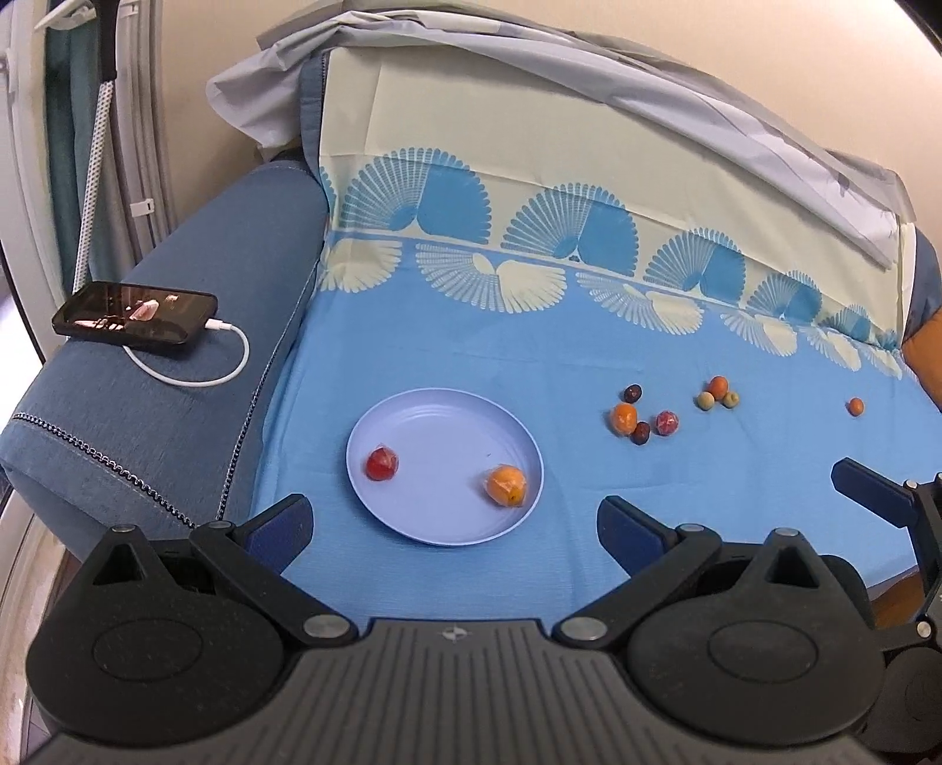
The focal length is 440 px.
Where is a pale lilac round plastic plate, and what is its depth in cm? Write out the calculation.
Position in the image: (449, 439)
Edge pixels: (347, 467), (543, 467)
Apparent size = 543 - 347 = 196 px
True size ≈ 19.9 cm
Depth = focal length · true size / apparent size = 440 · 19.9 / 196 = 44.7 cm
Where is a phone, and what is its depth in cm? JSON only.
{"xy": [155, 319], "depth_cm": 30.1}
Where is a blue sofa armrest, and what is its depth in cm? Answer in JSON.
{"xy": [103, 445], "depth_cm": 22.7}
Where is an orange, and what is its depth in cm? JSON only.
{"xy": [623, 418], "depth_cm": 51.9}
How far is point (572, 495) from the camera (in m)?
0.45
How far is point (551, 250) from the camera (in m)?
0.78
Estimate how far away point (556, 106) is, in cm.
63.2
